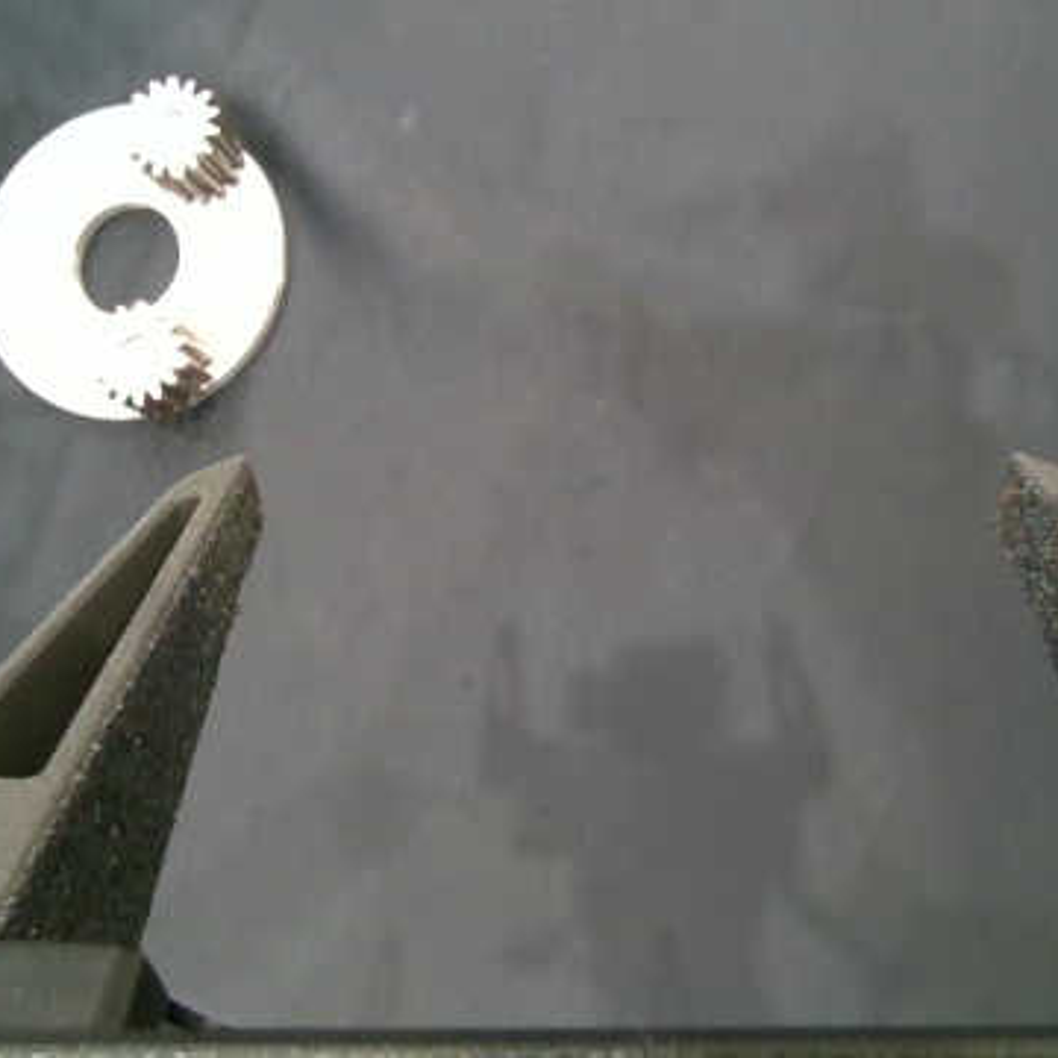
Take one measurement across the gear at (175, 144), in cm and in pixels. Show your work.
Real size ≈ 4.0 cm
Opposite edges: (138, 163), (225, 120)
Size in the image = √((225 - 138)² + (163 - 120)²) = 97 px
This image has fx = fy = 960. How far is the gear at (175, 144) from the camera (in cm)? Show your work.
Distance from the camera = focal length × real size / size in the image = 960 × 4.0 / 97 = 39.6 cm
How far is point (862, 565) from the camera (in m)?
0.37
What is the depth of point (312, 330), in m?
0.40
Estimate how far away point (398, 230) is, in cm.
40.1
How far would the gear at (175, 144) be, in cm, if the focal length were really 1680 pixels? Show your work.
Distance from the camera = focal length × real size / size in the image = 1680 × 4.0 / 97 = 69.3 cm
